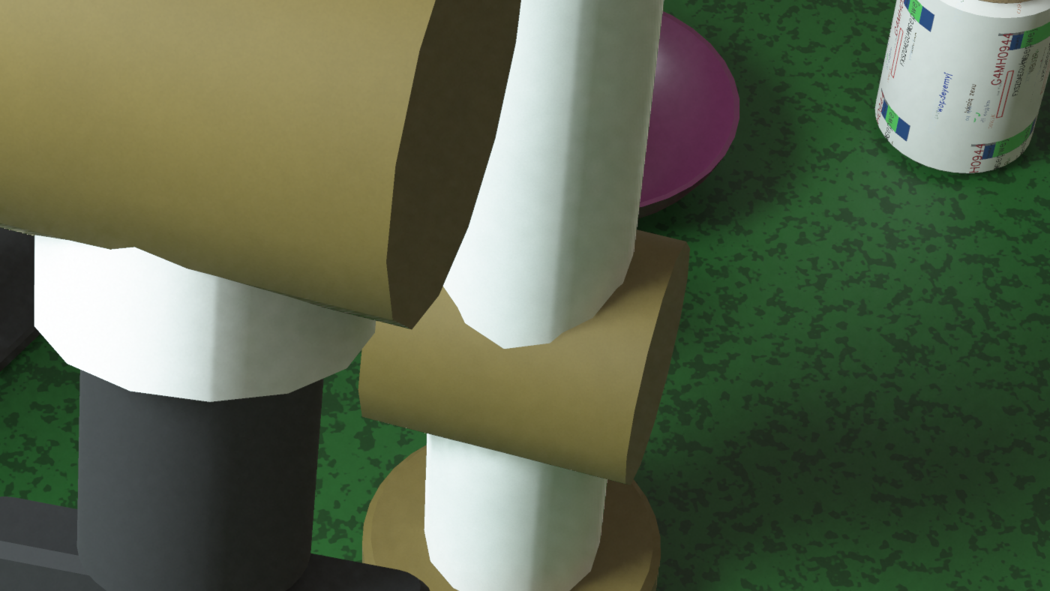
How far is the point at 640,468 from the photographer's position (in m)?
1.253

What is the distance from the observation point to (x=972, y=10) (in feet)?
4.318

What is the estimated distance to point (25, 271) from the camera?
4.294ft

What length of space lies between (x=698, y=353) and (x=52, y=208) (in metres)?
0.782

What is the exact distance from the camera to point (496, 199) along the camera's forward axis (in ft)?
3.173

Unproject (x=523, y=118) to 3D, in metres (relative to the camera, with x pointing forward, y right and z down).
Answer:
(0.932, -0.001, -0.065)

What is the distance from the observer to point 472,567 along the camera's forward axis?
1.137 meters

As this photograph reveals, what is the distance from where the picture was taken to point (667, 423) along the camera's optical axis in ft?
4.178

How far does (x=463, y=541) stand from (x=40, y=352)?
0.926 ft

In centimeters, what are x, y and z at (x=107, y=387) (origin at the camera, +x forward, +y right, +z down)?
(59.2, -9.7, 2.1)

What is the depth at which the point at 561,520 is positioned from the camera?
43.76 inches

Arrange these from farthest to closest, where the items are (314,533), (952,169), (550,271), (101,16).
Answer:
(952,169) > (314,533) > (550,271) > (101,16)

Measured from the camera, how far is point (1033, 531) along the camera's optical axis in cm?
123.8

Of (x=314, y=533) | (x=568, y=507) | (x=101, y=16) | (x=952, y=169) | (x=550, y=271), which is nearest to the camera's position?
(x=101, y=16)

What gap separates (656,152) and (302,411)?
0.812m

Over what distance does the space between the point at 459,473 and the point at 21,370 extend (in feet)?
0.960

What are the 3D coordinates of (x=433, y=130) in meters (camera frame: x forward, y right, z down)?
(0.542, -0.020, -0.035)

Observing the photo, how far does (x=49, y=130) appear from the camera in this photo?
1.746 feet

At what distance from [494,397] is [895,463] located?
308mm

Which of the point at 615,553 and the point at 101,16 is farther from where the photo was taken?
the point at 615,553

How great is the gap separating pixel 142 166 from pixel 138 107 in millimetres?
14
